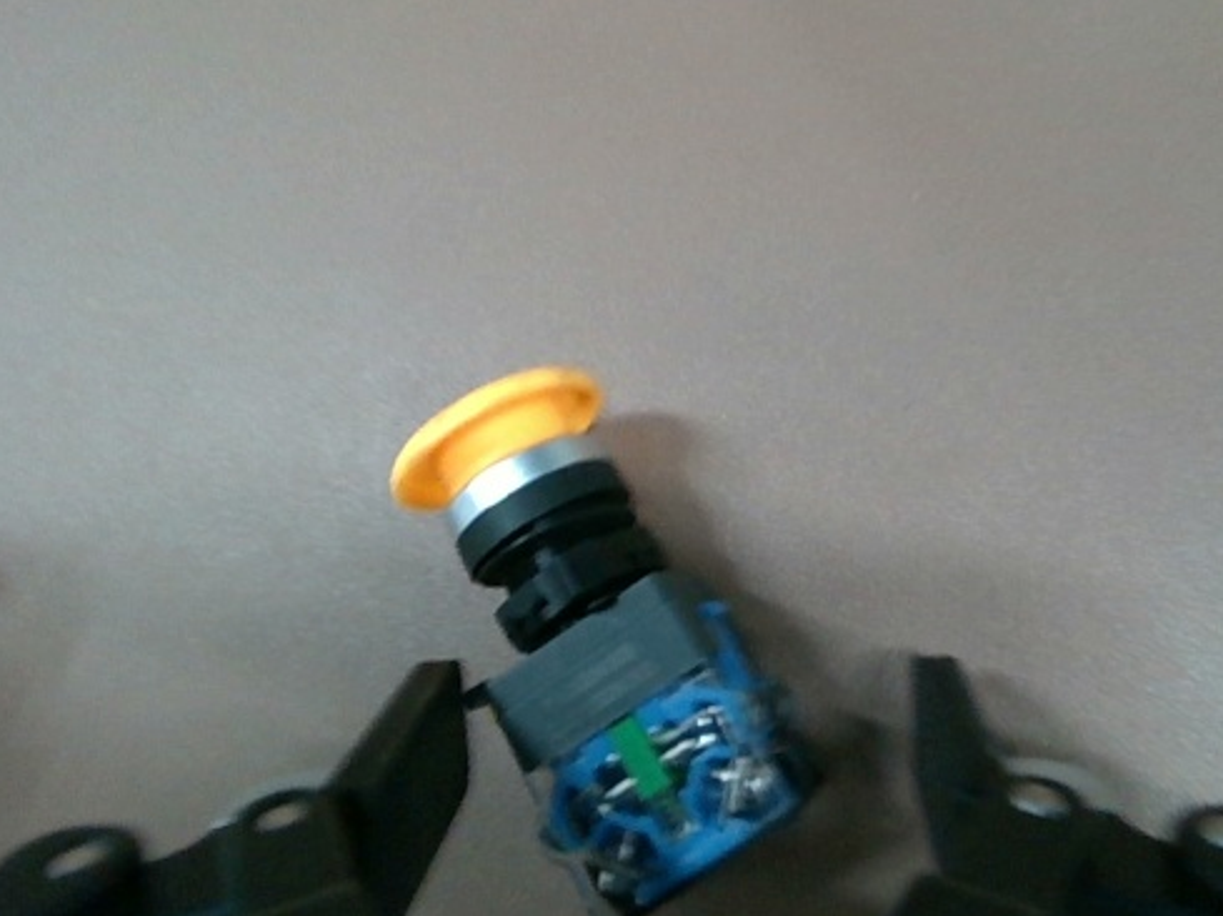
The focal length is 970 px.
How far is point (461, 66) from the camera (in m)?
0.220
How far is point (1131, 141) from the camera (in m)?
0.175
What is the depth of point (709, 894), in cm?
15.6
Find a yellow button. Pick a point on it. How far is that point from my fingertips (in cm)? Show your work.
Where the fingertips would meet: at (689, 694), depth ≈ 16.4 cm
Yellow button: at (538, 406), depth ≈ 15.8 cm
Forward = object depth − fingertip depth = 15.8 − 16.4 = -0.6 cm
Right of the fingertips ≈ -2.4 cm
Down from the fingertips ≈ -4.9 cm
Distance = √(forward² + right² + down²) = √((-0.6)² + (-2.4)² + (-4.9)²) = 5.5 cm
